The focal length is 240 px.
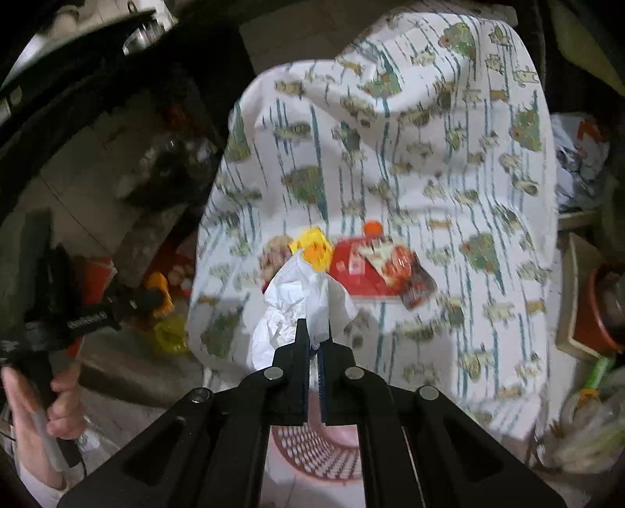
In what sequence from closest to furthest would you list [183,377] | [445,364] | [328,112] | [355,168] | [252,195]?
1. [445,364]
2. [328,112]
3. [355,168]
4. [252,195]
5. [183,377]

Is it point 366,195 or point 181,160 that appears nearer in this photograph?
point 366,195

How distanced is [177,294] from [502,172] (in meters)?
0.797

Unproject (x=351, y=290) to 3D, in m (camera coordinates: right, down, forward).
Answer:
(0.051, 0.035, 0.305)

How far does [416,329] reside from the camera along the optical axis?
26.9cm

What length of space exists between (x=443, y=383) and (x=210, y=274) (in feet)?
1.339

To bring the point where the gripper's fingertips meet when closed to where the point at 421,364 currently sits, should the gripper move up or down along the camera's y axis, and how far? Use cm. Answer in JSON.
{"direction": "down", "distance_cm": 8.1}

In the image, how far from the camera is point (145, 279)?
51.1cm

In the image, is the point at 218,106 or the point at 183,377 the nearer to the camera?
the point at 218,106

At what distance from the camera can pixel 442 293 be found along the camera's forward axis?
28.6 cm

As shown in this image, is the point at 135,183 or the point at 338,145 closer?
the point at 338,145

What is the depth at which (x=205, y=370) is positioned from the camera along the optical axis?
61.0cm

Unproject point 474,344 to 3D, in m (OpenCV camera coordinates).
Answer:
(0.198, 0.099, 0.232)

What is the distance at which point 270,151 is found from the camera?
31.4 cm

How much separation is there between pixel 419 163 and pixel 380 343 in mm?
272

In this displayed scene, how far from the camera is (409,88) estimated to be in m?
0.231

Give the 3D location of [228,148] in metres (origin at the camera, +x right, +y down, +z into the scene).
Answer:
(-0.117, -0.160, 0.293)

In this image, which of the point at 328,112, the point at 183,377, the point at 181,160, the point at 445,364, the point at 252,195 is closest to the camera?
the point at 445,364

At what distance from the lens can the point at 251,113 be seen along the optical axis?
263mm

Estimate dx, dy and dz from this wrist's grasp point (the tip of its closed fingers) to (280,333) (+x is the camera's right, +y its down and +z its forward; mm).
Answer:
(-19, 3, 3)

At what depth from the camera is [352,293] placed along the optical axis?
0.303 meters

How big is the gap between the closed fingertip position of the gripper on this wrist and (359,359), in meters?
0.169

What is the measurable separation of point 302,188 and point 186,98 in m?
0.477

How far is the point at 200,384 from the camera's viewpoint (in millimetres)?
587

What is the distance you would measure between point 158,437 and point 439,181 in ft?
1.460

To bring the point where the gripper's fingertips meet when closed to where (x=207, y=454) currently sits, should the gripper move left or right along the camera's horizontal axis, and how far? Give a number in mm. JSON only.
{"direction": "left", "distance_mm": 32}

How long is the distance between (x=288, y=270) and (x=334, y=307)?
3.4 centimetres
